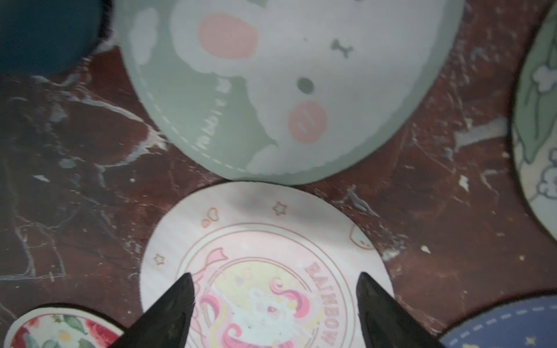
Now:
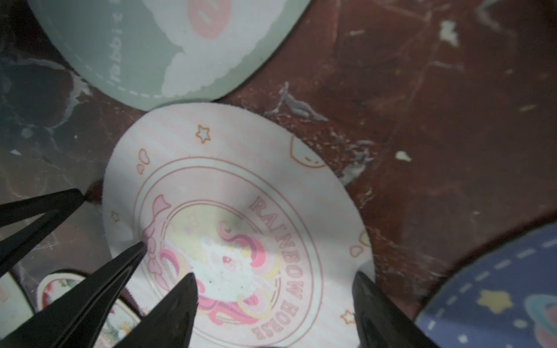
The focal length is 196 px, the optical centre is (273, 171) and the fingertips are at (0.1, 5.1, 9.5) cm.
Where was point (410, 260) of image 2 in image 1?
[419, 319]
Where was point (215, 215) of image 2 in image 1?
[270, 272]
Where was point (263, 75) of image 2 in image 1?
[337, 176]
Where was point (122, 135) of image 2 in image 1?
[194, 192]
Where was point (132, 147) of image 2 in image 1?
[203, 204]
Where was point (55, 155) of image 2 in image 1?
[98, 191]
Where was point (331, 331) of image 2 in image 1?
out of view
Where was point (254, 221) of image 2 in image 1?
[306, 281]
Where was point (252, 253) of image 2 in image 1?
[298, 306]
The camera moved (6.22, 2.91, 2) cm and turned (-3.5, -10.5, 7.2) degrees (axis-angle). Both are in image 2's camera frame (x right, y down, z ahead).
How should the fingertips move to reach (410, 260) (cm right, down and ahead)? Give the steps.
Match in image 1: (419, 319)
Lens distortion: small
Corrected for the turn = (419, 319) rotated by (3.5, 10.5, -7.2) degrees = (496, 302)
Parallax in x = 496 − 410 = 86 px
Pixels from centre = 496 − 273 = 223 px
Depth = (focal length × move right − pixels from centre × move ahead) / parallax = (196 × 6.22 − 223 × 2) / 86 = (1219.12 − 446) / 86 = 773.12 / 86 = 9.0 cm
Right of the camera ≈ 6.3 cm
Down from the camera ≈ 3.8 cm
Offset = (right, down, depth) − fingertips = (6.3, 3.8, 9.0) − (0.1, 5.1, 9.5) = (6.2, -1.3, -0.5) cm
Between the fingers? no
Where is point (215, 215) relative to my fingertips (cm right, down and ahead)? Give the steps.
Match in image 1: (270, 272)
Lens distortion: small
Corrected for the turn = (270, 272) rotated by (3.5, 10.5, -7.2) degrees = (318, 256)
Parallax in x = 318 − 215 = 103 px
Pixels from centre = 318 − 273 = 45 px
Depth = (focal length × move right − pixels from centre × move ahead) / parallax = (196 × 6.22 − 45 × 2) / 103 = (1219.12 − 90) / 103 = 1129.12 / 103 = 11.0 cm
Right of the camera ≈ -3.3 cm
Down from the camera ≈ 2.3 cm
Offset = (right, down, depth) − fingertips = (-3.3, 2.3, 11.0) − (0.1, 5.1, 9.5) = (-3.4, -2.8, 1.5) cm
Between the fingers? no
